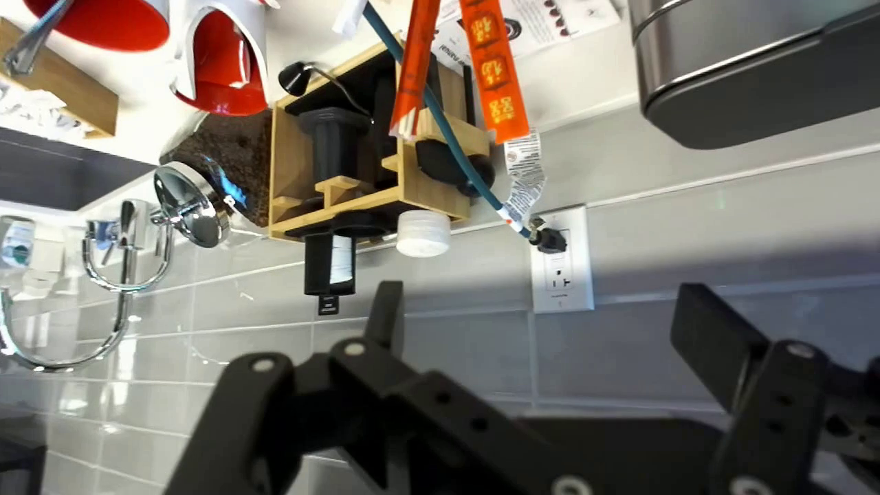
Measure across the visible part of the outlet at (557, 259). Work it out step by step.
Real span ≈ 6.4 cm
Endpoints: (531, 261), (588, 257)
Span in pixels = √((588 - 531)² + (261 - 257)²) = 57 px
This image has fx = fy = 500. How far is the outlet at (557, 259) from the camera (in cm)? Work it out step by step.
Distance from the camera = focal length · real span / span in pixels = 500 · 6.4 / 57 = 56.1 cm
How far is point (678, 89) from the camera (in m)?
0.294
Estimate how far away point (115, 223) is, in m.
1.255
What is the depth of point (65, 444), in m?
1.350
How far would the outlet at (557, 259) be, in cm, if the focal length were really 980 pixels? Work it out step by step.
Distance from the camera = focal length · real span / span in pixels = 980 · 6.4 / 57 = 110.0 cm
